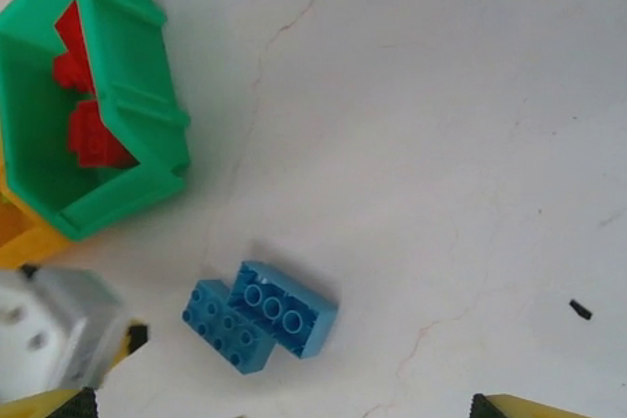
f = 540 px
length the blue brick at pixel 268,297 please
(in centimetres) A rough figure will do. Just the number. 7
Could you tell me the width of the blue brick at pixel 268,297? (in centimetres) A rough figure will do. Just the number. 3
How far back from the lens is the blue brick at pixel 268,297? (in centimetres) A rough figure will do. Just the number. 32
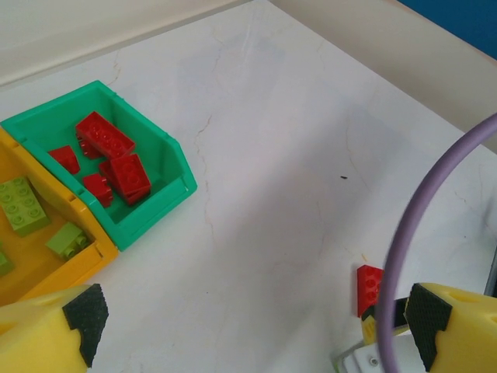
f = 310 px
length the green container at pixel 43,128 please
(in centimetres) A rough figure will do. Just the number. 18
How far back from the lens is the green container at pixel 43,128? (in centimetres) A rough figure will do. Just the number. 35
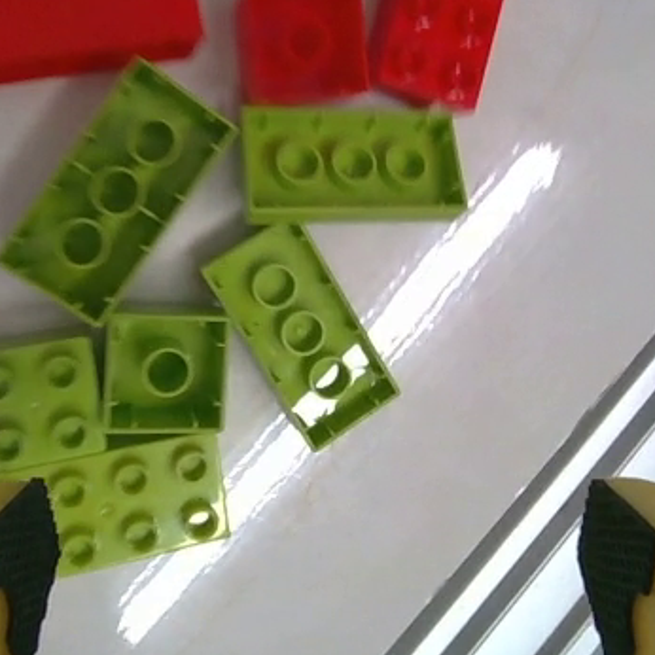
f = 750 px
length the lime green brick at pixel 320,163 please
(in centimetres) A rough figure will do. Just the number. 6
How far back from the lens is the lime green brick at pixel 320,163? (in centimetres) A rough figure will do. Just the number. 21
